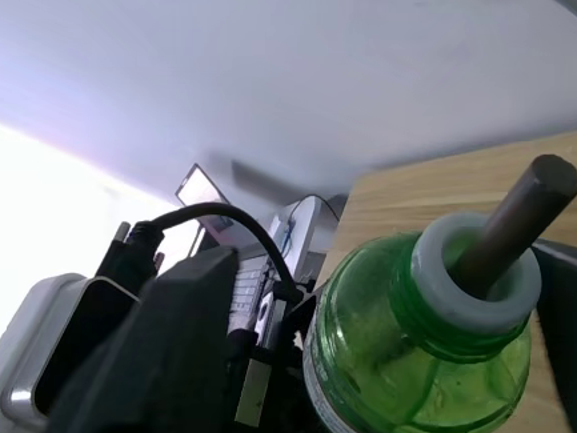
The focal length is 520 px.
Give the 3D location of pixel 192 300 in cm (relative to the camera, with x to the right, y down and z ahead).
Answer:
(-1.4, 1.2, 7.9)

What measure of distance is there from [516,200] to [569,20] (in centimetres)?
27.7

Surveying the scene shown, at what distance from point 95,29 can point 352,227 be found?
1.277 feet

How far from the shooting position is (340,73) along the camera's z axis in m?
0.492

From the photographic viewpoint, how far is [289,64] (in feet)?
1.693

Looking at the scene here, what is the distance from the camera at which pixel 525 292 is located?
0.257 ft

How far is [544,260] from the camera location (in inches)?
3.55

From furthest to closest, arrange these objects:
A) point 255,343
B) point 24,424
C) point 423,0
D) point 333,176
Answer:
point 333,176 → point 423,0 → point 255,343 → point 24,424

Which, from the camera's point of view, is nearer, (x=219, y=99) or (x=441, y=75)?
(x=441, y=75)

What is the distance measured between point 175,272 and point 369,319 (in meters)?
0.035

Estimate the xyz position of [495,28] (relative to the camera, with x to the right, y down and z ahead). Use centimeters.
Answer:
(13.4, -12.2, 32.3)

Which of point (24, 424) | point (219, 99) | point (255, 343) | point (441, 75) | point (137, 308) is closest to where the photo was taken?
point (137, 308)

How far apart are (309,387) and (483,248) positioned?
49 millimetres

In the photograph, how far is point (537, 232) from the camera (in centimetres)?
7.1

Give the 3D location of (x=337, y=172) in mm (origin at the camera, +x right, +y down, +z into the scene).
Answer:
(79, -69, 818)

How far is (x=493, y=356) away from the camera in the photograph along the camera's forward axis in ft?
0.278

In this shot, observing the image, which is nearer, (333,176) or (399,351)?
(399,351)

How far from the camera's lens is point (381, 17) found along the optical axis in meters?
0.368

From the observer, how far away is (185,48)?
57.2 cm

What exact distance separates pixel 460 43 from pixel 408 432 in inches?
13.06

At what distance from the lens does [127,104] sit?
2.800 feet

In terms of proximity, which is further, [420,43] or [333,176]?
[333,176]
